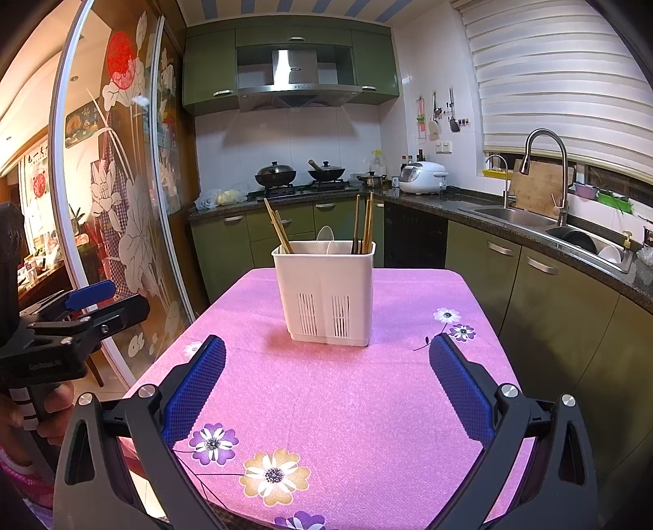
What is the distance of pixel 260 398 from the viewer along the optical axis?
30.4 cm

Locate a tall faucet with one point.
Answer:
(565, 178)

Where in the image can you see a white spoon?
(326, 238)

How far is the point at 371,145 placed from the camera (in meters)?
2.218

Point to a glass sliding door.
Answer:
[122,195]

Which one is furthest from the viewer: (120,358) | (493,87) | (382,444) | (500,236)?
(493,87)

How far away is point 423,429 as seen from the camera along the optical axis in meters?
0.235

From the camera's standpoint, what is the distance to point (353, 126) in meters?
2.118

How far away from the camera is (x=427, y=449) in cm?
20.8

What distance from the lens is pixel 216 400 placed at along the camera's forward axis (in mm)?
296

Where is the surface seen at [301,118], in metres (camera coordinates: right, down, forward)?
(-0.205, -1.355, 1.964)

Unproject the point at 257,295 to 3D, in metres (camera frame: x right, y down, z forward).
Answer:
(-0.158, 0.061, 0.585)

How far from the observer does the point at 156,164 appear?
39.61 inches

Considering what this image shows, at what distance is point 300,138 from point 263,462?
7.502 feet

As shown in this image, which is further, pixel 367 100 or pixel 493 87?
pixel 367 100

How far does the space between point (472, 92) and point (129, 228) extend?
202.9cm

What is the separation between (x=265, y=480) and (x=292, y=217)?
5.410 ft

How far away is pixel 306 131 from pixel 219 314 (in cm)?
202.0

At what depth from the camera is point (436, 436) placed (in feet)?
0.727

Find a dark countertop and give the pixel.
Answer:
(449, 202)

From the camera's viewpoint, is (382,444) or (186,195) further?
(186,195)
